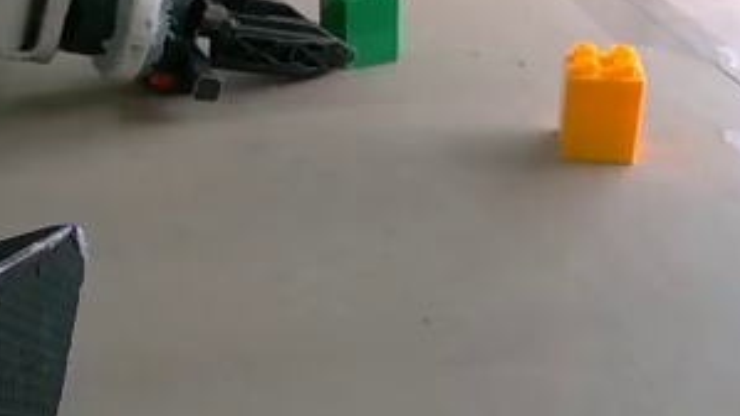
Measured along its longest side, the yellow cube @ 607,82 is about 4.7 cm.
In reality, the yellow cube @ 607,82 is 3.0 cm wide.
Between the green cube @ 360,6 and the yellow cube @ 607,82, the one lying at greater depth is the green cube.
